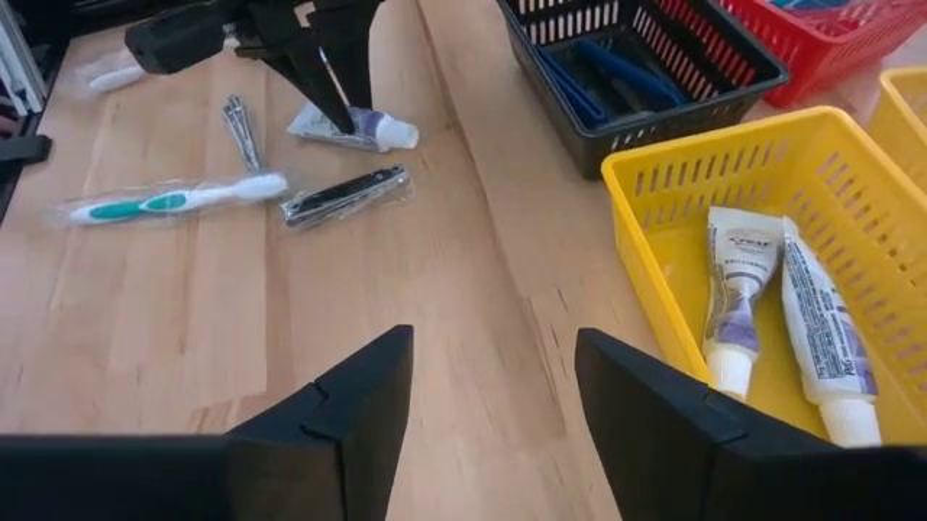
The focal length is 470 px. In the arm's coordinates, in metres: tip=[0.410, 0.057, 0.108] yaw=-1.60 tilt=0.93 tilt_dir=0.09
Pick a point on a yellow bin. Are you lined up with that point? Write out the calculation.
Yellow bin: at (648, 207)
Where the gripper would land if it went straight down: (525, 447)
Error right in the picture ≈ 0.070 m
Error up in the picture ≈ 0.108 m
Picture right, in the arm's axes = (cos(yaw), sin(yaw)) = (cos(-1.60), sin(-1.60)) = (-0.029, -1.000)
Picture up, in the arm's axes = (-sin(yaw), cos(yaw)) = (1.000, -0.029)
Move = error right × picture right + error up × picture up = 0.070 × (-0.029, -1.000) + 0.108 × (1.000, -0.029) = (0.106, -0.073) m
Goal = tip + move = (0.410, 0.057) + (0.106, -0.073) = (0.516, -0.016) m
Length of the move = √(0.106² + (-0.073)²) = 0.129 m
Lined up (within 0.02 m)? 0.129 ≥ 0.02, so no
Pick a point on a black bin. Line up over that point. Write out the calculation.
Black bin: at (681, 89)
Where the gripper would land if it went straight down: (525, 447)
Error right in the picture ≈ 0.116 m
Error up in the picture ≈ 0.214 m
Picture right, in the arm's axes = (cos(yaw), sin(yaw)) = (cos(-1.60), sin(-1.60)) = (-0.029, -1.000)
Picture up, in the arm's axes = (-sin(yaw), cos(yaw)) = (1.000, -0.029)
Move = error right × picture right + error up × picture up = 0.116 × (-0.029, -1.000) + 0.214 × (1.000, -0.029) = (0.211, -0.122) m
Goal = tip + move = (0.410, 0.057) + (0.211, -0.122) = (0.621, -0.065) m
Length of the move = √(0.211² + (-0.122)²) = 0.244 m
Lined up to begin with (within 0.02 m)? 0.244 ≥ 0.02, so no
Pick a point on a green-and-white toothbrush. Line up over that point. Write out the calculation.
Green-and-white toothbrush: at (178, 198)
Where the gripper would land if it went straight down: (525, 447)
Error right in the picture ≈ -0.213 m
Error up in the picture ≈ 0.154 m
Picture right, in the arm's axes = (cos(yaw), sin(yaw)) = (cos(-1.60), sin(-1.60)) = (-0.029, -1.000)
Picture up, in the arm's axes = (-sin(yaw), cos(yaw)) = (1.000, -0.029)
Move = error right × picture right + error up × picture up = -0.213 × (-0.029, -1.000) + 0.154 × (1.000, -0.029) = (0.160, 0.209) m
Goal = tip + move = (0.410, 0.057) + (0.160, 0.209) = (0.570, 0.266) m
Length of the move = √(0.160² + 0.209²) = 0.263 m
Lined up to begin with (within 0.02 m)? 0.263 ≥ 0.02, so no
